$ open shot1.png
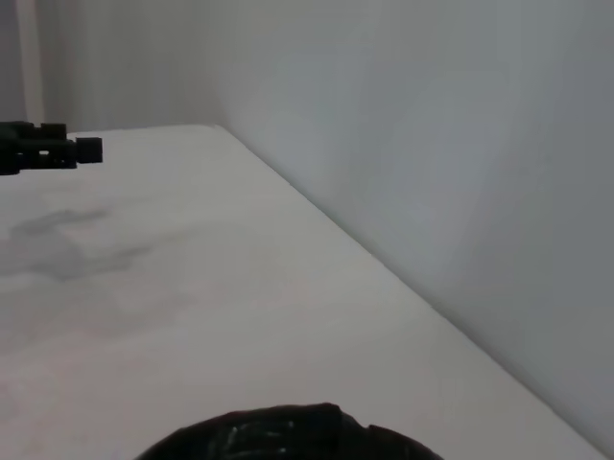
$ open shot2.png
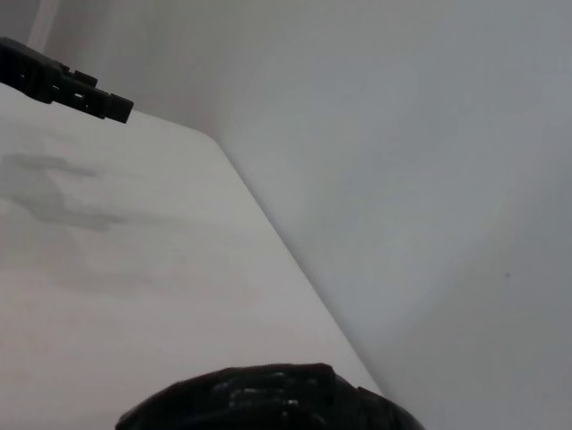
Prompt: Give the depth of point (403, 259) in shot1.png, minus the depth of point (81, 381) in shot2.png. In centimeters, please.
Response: 21.2

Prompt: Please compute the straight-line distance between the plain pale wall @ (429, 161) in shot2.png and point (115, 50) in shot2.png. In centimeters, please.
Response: 82.4

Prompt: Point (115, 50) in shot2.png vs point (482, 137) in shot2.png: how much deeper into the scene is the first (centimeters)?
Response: 64.9

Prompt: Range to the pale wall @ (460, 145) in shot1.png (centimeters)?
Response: 46.3

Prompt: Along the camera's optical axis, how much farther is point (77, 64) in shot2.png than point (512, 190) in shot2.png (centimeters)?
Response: 83.5

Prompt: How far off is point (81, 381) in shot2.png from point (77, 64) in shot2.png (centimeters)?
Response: 109.9

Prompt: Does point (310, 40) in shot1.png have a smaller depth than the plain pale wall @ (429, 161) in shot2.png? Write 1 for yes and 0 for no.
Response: 0

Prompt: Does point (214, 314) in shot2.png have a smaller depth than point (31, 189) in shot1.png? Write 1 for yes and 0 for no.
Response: 1

